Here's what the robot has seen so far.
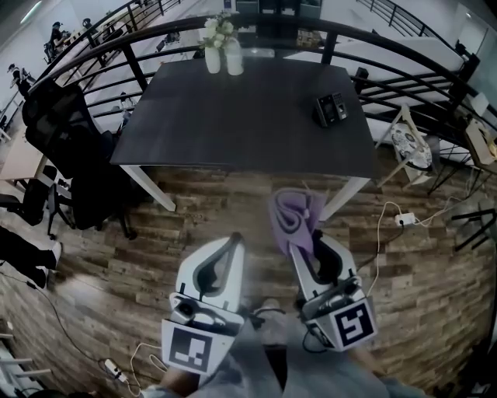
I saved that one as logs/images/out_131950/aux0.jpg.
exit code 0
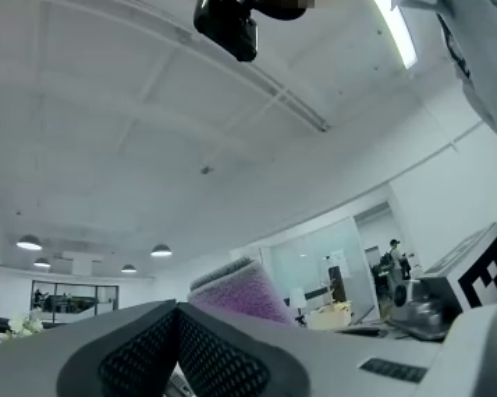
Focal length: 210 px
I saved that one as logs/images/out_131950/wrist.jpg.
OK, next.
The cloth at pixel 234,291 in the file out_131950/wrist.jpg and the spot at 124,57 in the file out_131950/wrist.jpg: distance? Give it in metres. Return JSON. {"result_m": 2.68}
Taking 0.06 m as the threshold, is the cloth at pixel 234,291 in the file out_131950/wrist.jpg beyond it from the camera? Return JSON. {"result": true}
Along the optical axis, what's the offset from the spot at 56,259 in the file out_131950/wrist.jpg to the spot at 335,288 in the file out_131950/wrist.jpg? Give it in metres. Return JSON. {"result_m": -1.39}
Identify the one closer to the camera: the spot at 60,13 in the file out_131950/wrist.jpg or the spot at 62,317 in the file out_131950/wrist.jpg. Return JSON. {"result": "spot at 60,13 in the file out_131950/wrist.jpg"}
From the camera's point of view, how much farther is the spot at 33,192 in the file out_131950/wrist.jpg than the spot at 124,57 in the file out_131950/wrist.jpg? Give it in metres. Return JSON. {"result_m": 1.17}
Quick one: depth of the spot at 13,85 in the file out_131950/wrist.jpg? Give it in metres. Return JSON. {"result_m": 1.31}
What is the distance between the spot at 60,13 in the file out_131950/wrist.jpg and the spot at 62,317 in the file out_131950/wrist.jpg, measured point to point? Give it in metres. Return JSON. {"result_m": 7.29}
